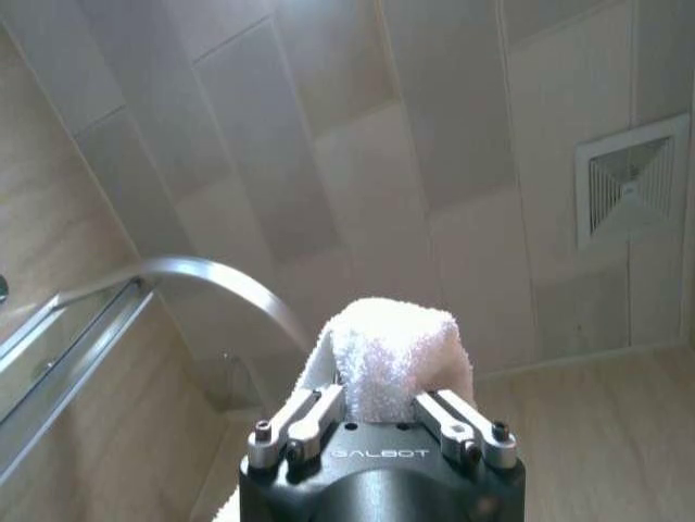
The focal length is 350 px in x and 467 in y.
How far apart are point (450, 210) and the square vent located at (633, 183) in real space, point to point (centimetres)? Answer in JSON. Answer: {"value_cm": 51}
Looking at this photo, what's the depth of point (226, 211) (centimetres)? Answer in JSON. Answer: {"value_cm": 136}
